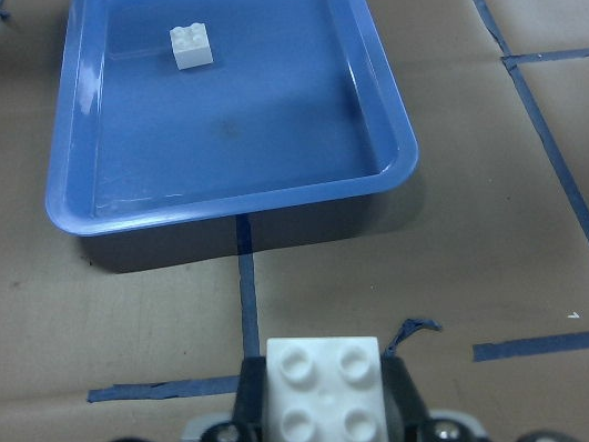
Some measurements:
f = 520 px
<question>Between the spot at x=138, y=44 and the spot at x=85, y=277, how far is it? [mm] Leave out the unit.</question>
<answer>237</answer>
<question>The spot at x=138, y=44 is it farther from camera than the spot at x=85, y=277? Return a boolean.</question>
<answer>true</answer>
<question>Give the depth of the spot at x=540, y=88 relative to the camera. [mm] Leave out the unit.</question>
<answer>425</answer>
<question>What's the distance from my viewpoint to the spot at x=50, y=3? [mm] Leave out the unit.</question>
<answer>519</answer>
<question>how far is it the spot at x=50, y=3 to the spot at x=540, y=88
[mm] Leave out the unit.</question>
<answer>478</answer>
<question>Estimate depth: the spot at x=144, y=87. [mm] Leave out the unit.</question>
<answer>447</answer>
